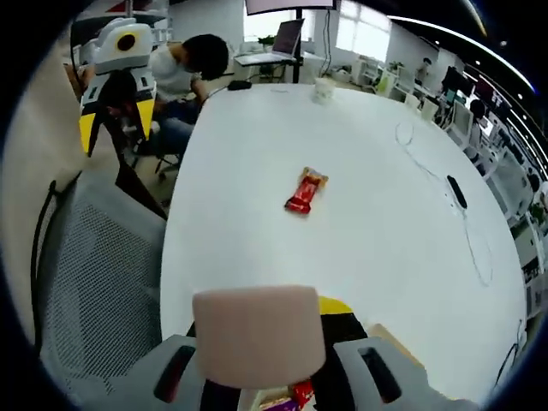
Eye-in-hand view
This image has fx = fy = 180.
<question>What's the depth of pixel (210, 141) in this frame? Answer in centimeters. Digits only.</question>
<answer>36.6</answer>
<question>Can you tell how far pixel (415, 127) is from the camera? Answer in centimeters. Digits only.</question>
<answer>53.3</answer>
<question>is pixel (282, 217) closer than 60cm to the camera
Yes or no?</question>
<answer>Yes</answer>
